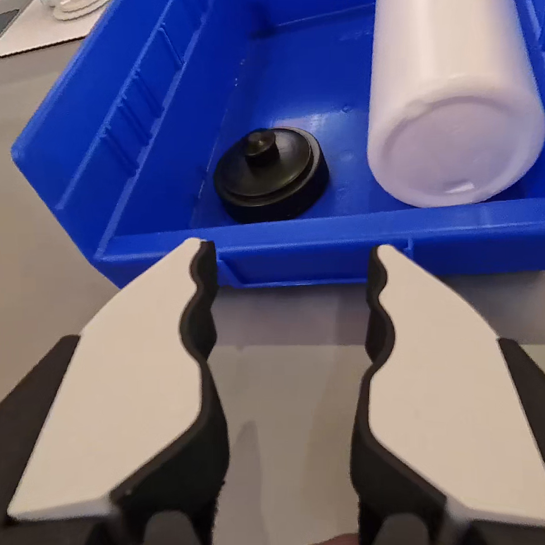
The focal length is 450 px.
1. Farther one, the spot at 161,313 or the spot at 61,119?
spot at 61,119
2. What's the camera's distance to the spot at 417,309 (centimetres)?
9.8
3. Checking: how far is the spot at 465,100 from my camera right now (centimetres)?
17.1
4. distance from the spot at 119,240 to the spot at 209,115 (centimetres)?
13.6
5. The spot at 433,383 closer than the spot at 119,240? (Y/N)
Y
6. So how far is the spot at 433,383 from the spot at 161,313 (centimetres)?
5.6
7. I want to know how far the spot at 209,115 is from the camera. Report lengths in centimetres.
30.6
